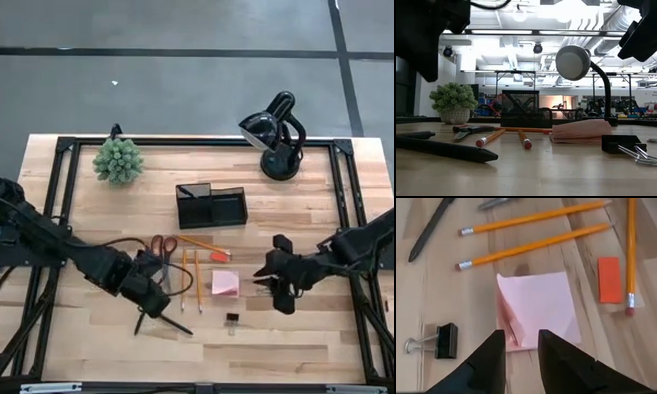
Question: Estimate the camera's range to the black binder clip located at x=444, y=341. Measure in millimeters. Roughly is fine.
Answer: 234

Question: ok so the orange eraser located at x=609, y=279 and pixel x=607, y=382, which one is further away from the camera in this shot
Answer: orange eraser located at x=609, y=279

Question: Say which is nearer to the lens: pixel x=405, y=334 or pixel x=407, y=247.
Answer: pixel x=405, y=334

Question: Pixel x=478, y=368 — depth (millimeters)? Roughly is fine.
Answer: 68

